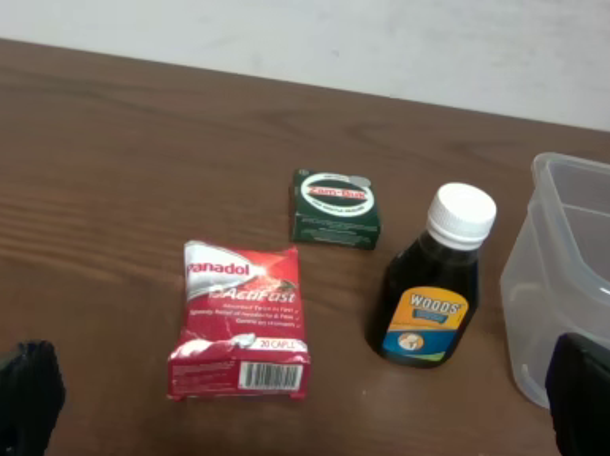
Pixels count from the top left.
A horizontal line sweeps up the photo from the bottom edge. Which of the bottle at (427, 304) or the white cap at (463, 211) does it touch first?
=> the bottle
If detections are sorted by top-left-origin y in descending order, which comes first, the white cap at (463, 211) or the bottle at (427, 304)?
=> the bottle
